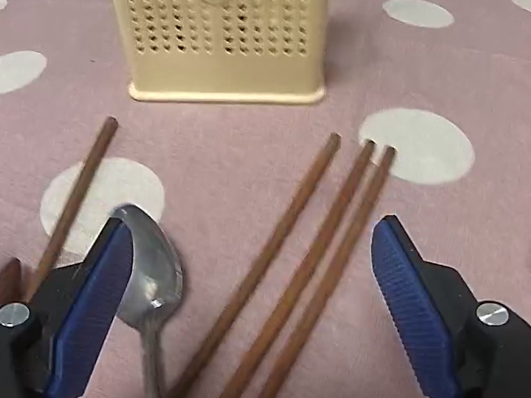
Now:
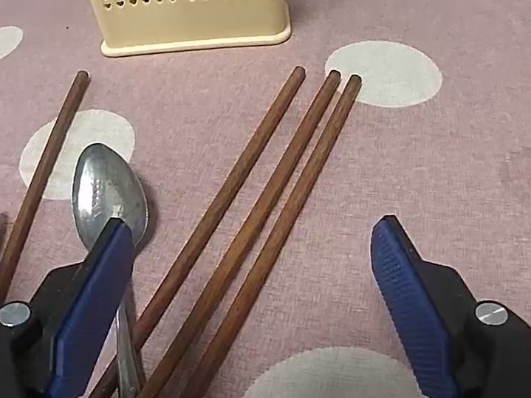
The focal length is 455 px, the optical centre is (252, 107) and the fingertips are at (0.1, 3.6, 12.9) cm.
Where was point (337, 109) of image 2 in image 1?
[372, 182]
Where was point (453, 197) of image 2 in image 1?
[482, 282]
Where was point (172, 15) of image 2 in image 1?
[207, 65]
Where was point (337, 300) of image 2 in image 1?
[366, 381]
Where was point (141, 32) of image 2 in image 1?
[173, 79]
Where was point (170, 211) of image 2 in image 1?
[202, 280]
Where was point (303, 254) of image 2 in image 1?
[335, 333]
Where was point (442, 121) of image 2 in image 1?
[473, 201]
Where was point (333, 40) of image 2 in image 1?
[368, 105]
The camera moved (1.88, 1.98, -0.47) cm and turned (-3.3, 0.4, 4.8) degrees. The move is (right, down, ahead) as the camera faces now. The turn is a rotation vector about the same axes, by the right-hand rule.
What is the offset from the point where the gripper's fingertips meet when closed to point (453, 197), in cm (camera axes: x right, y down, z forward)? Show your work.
Match in image 1: (482, 282)
Lens distortion: too large to triangulate
Depth by eye ≈ 18.7 cm
Right of the camera ≈ 9.0 cm
Down from the camera ≈ 4.0 cm
Offset = (right, down, depth) - fingertips = (9.0, 4.0, 18.7) - (0.1, 3.6, 12.9) = (8.9, 0.4, 5.8) cm
Between the fingers? no
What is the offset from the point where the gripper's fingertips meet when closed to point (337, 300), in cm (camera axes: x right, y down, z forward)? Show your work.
Match in image 1: (366, 381)
Lens distortion: too large to triangulate
Depth by eye ≈ 15.7 cm
Right of the camera ≈ 3.2 cm
Down from the camera ≈ 7.2 cm
Offset = (right, down, depth) - fingertips = (3.2, 7.2, 15.7) - (0.1, 3.6, 12.9) = (3.1, 3.6, 2.8) cm
Between the fingers? no
